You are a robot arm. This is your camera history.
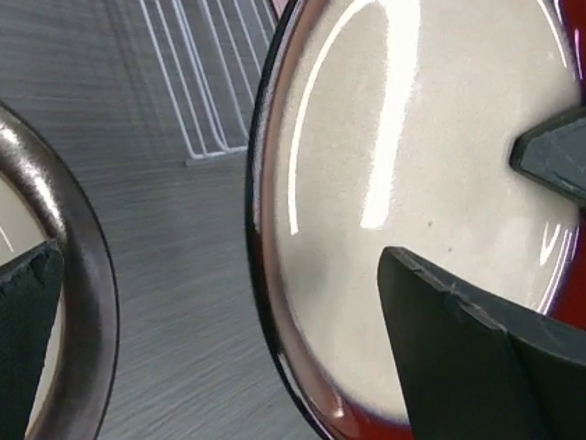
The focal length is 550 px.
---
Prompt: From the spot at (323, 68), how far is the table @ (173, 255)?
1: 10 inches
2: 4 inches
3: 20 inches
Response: 1

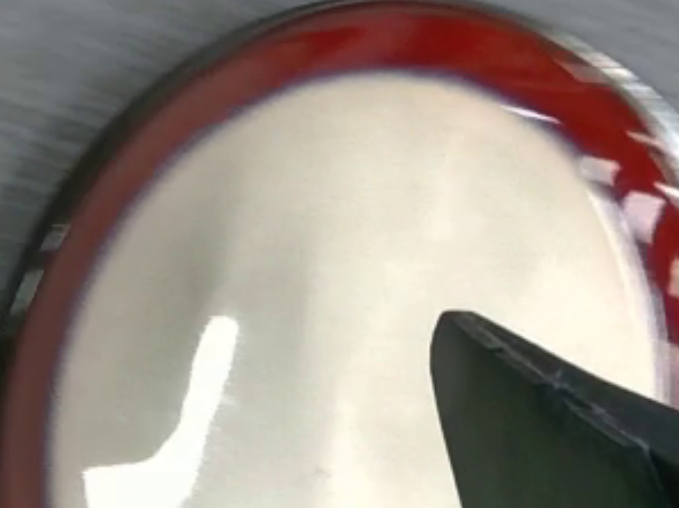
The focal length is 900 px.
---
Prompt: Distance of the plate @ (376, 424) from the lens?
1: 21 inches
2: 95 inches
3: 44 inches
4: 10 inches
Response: 4

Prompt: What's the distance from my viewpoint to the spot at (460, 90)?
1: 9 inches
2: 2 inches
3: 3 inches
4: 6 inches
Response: 1

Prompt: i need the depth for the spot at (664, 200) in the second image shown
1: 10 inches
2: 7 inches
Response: 1

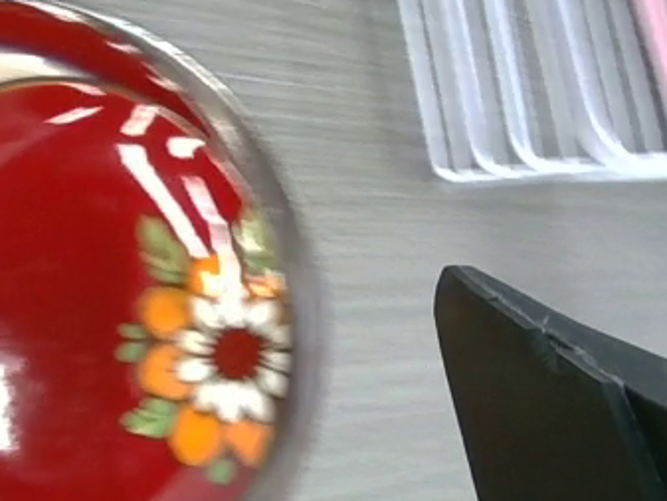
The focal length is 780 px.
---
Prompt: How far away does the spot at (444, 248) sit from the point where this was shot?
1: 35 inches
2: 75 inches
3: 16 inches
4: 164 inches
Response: 3

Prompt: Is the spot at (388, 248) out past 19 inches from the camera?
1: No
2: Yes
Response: 1

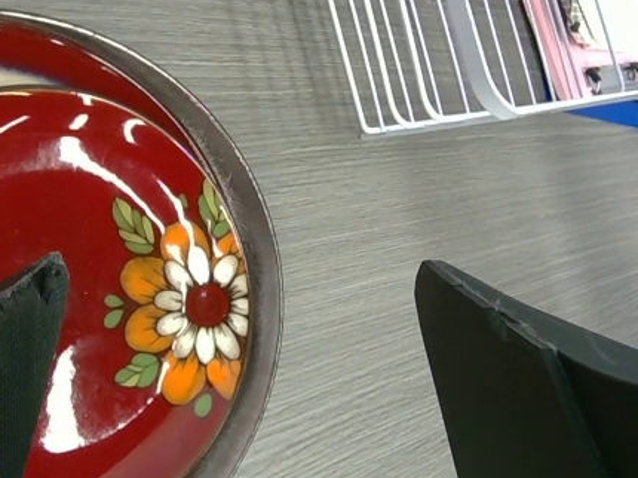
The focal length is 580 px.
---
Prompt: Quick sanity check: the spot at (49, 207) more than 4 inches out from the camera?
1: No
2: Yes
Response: 2

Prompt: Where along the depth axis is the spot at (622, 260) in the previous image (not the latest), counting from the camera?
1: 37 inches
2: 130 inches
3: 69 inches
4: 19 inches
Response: 4

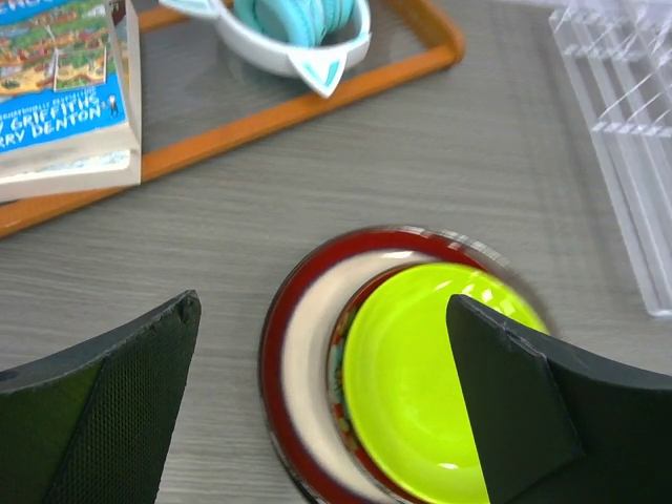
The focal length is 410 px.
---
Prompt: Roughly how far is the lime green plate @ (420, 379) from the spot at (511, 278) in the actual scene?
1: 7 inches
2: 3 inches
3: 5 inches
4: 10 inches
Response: 3

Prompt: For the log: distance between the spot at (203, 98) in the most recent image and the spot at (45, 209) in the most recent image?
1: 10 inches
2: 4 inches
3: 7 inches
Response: 3

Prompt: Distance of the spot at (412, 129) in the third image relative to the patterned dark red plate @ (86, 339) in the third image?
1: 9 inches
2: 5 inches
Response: 1

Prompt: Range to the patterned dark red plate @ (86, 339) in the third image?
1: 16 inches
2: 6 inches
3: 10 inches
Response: 3

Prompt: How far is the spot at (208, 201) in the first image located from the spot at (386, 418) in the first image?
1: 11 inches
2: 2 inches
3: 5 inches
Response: 1

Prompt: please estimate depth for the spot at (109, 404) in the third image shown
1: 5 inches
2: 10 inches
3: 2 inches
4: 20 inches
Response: 2

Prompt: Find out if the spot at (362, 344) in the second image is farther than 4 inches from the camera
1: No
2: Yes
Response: 2

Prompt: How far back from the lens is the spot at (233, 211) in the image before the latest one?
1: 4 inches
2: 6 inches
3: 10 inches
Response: 3

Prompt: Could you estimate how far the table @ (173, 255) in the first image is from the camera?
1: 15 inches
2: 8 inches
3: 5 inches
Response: 1

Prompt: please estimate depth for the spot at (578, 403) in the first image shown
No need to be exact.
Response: 3 inches.

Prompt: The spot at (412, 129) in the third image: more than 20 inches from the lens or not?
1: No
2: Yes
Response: 1

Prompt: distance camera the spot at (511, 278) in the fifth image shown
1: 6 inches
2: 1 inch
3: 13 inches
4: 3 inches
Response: 3

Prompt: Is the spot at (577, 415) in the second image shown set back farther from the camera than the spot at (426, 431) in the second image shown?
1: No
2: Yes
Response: 1

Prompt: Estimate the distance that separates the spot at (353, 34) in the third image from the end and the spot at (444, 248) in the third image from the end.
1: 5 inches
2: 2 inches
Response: 1

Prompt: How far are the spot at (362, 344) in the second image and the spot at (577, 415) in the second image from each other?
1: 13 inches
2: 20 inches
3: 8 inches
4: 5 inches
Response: 4

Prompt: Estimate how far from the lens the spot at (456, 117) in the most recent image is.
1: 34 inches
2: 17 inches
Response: 2

